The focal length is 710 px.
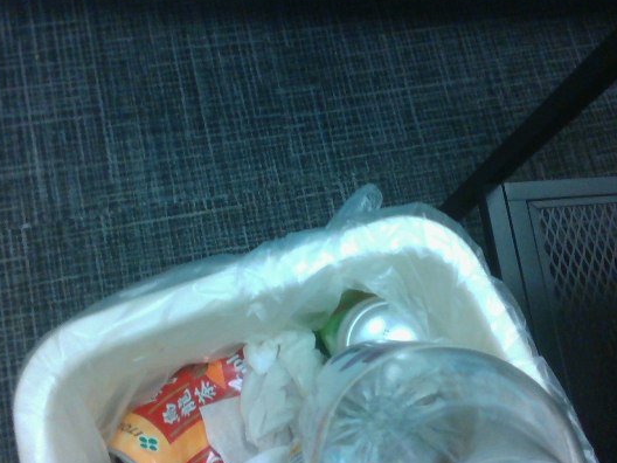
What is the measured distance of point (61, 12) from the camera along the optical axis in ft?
2.419

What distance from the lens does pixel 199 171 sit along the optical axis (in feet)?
2.313

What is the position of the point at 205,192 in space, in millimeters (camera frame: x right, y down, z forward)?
(-102, -39, 699)

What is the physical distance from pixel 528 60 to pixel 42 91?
525 mm

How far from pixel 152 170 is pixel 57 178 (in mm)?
89

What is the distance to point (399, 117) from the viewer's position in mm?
761

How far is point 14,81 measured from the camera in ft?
2.314

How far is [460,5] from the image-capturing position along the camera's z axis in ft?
2.683

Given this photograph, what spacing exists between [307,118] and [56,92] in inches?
10.01

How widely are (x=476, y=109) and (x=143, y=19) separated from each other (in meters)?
0.369

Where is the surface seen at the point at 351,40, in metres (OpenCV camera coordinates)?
(0.047, -0.209, 0.782)

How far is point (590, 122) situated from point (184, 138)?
1.499 feet

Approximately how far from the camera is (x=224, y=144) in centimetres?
71.9

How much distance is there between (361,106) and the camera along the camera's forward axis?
0.758 m

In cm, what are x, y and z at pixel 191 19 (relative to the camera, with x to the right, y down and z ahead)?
(-12.5, -22.6, 75.8)

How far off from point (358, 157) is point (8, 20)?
15.10 inches

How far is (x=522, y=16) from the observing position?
82.6 cm

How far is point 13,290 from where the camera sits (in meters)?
0.641
